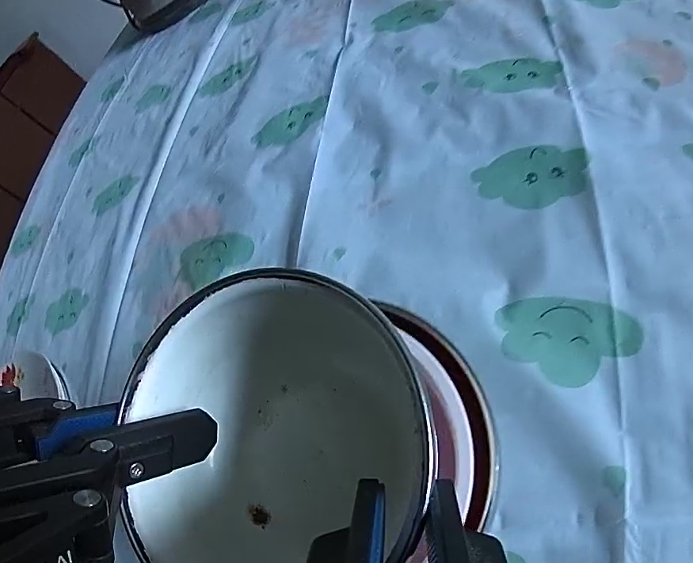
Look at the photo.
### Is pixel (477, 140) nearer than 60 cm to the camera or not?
Yes

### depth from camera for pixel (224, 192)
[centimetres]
Pixel (224, 192) sits about 35.1 cm away.

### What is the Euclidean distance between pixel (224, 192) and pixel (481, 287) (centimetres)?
20.8 cm or so.

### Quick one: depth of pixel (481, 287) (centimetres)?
The camera is 23.2 cm from pixel (481, 287).

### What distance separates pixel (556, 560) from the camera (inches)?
Roughly 6.3 in from the viewpoint.

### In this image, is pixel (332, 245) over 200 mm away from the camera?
Yes

